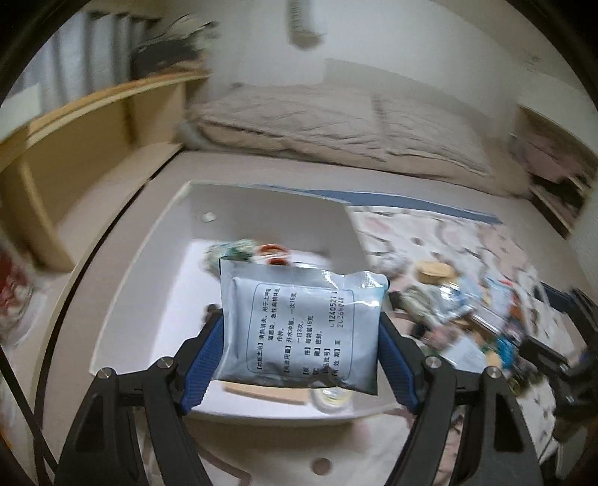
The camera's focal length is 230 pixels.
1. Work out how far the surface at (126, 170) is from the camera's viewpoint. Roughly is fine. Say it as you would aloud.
fifty-six centimetres
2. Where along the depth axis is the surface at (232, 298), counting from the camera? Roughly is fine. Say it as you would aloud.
eleven centimetres
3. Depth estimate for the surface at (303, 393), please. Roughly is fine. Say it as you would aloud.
twenty-three centimetres
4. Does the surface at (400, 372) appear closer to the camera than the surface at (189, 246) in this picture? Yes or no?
yes
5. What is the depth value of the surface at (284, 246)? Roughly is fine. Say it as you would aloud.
forty-one centimetres
